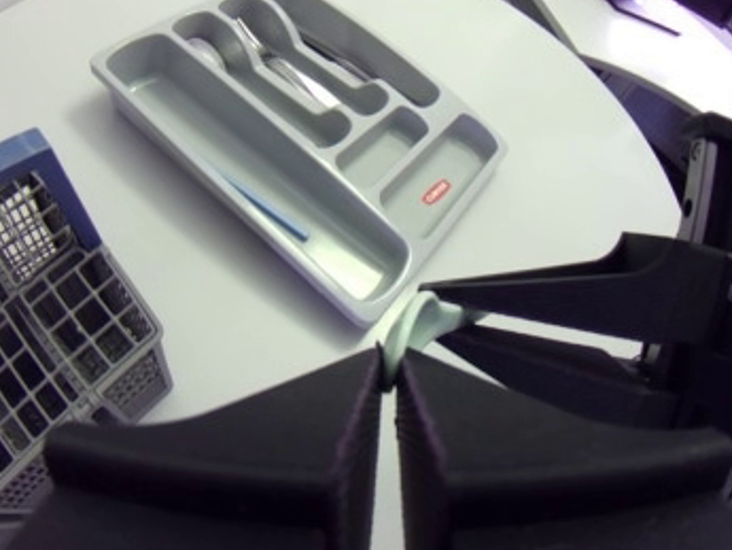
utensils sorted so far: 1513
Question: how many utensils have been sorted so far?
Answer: 1513 utensils have been sorted so far.

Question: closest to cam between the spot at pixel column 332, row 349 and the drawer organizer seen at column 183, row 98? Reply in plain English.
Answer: Looking at the spot at pixel column 332, row 349 and the drawer organizer seen at column 183, row 98, the camera sits closer to the spot at pixel column 332, row 349.

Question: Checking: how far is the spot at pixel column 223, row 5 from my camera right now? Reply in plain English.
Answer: The spot at pixel column 223, row 5 is at a depth of 18.1 in.

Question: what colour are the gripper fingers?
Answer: they're black.

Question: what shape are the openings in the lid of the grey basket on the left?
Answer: small squares

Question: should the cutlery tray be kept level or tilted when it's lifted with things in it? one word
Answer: level

